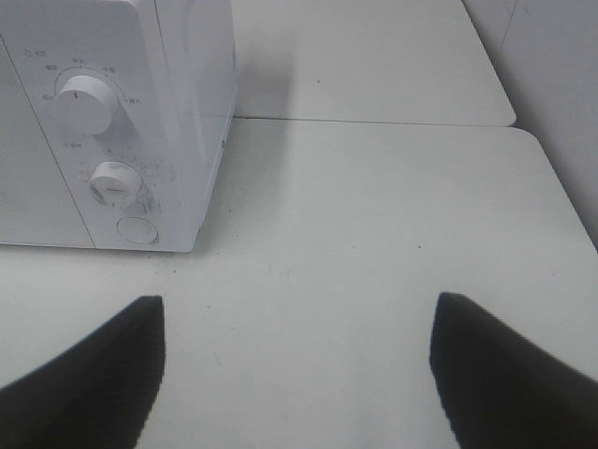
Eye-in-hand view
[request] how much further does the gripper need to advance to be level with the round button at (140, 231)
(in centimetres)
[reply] 28.6 cm.
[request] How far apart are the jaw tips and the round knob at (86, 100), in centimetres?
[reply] 25.2 cm.
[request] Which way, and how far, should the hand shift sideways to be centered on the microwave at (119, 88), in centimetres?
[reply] Left by 11.7 cm.
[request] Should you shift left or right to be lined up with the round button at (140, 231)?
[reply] Left.
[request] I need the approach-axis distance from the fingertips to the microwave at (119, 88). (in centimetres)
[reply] 22.6 cm.
